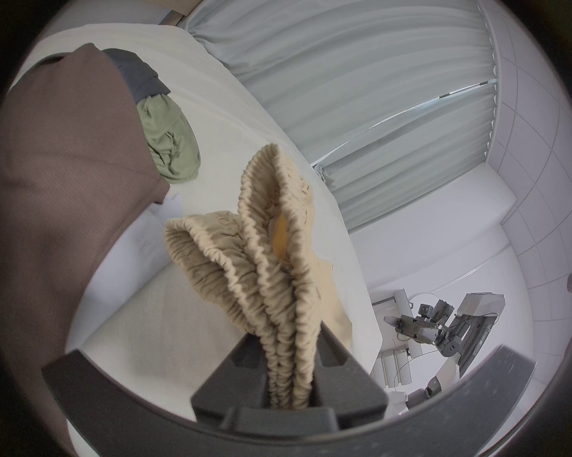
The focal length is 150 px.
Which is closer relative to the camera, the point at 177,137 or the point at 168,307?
the point at 168,307

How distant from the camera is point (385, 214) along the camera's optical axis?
2009 millimetres

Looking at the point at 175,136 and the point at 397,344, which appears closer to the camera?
the point at 175,136

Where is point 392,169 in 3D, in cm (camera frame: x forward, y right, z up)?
(137.4, 112.6, 63.2)

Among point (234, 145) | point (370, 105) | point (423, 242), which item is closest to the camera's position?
point (234, 145)

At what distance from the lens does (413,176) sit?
143.9 cm

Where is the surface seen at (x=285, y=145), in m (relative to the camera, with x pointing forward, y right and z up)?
(0.816, 0.000, 0.478)

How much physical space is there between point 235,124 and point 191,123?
18.6 centimetres

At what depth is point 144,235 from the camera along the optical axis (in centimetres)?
9.9

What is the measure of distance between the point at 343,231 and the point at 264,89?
1.159 m

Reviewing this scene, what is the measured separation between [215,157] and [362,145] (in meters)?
1.349

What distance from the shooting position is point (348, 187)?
1581 millimetres

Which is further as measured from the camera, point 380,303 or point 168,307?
point 380,303

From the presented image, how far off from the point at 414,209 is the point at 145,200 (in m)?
2.561

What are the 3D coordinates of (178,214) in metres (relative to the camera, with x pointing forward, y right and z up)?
(0.148, -0.117, 0.016)

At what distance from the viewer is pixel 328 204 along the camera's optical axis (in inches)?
42.19

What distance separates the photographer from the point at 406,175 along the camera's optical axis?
4.690 feet

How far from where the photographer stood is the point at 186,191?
0.589ft

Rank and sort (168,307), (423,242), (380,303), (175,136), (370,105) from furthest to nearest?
(380,303) > (423,242) > (370,105) > (175,136) > (168,307)

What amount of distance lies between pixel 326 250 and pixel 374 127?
1.177m

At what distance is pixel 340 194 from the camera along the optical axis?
1.674 meters

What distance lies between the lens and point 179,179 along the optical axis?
0.543 ft

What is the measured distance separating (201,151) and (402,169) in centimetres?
189.4
